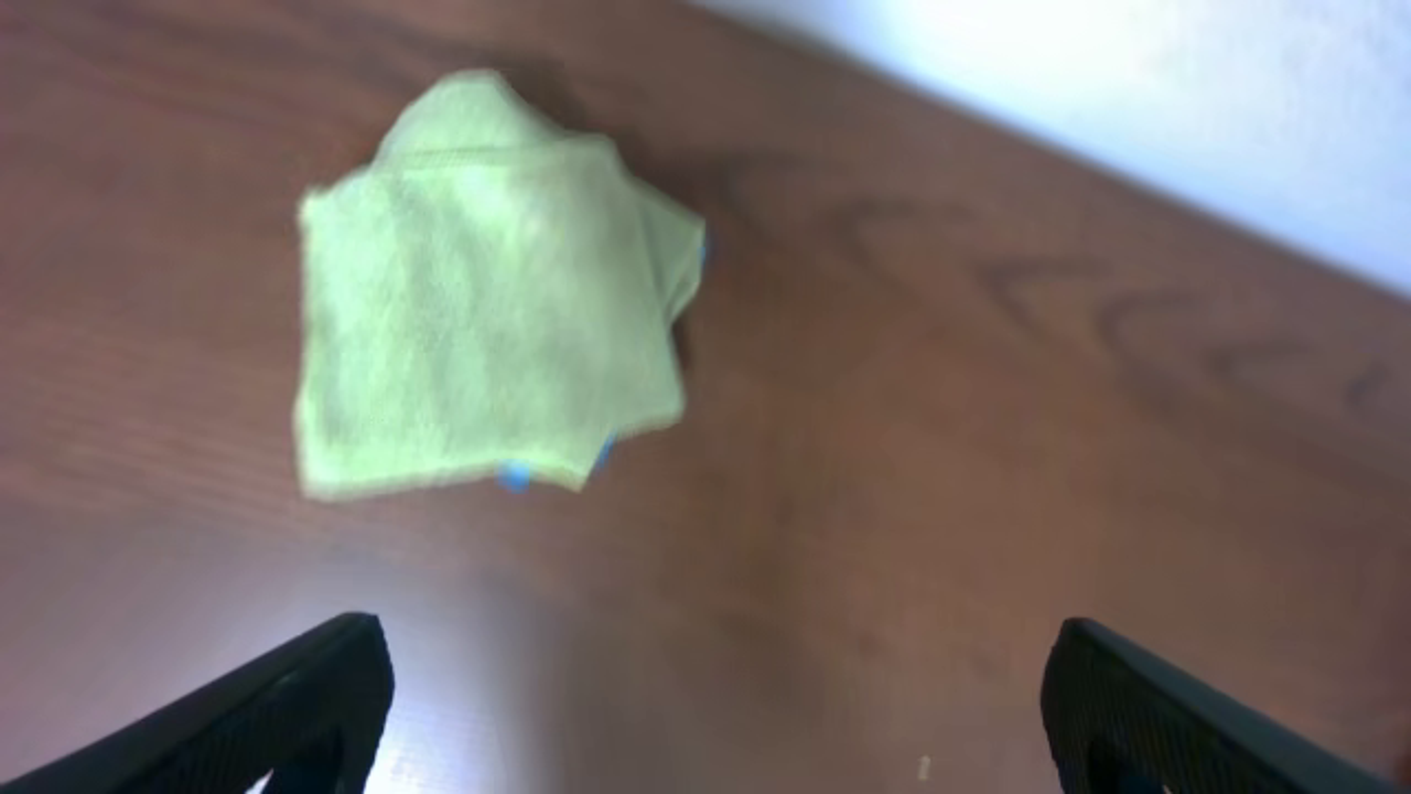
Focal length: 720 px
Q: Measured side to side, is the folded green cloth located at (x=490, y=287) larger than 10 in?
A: no
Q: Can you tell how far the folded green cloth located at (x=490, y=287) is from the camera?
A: 0.31 m
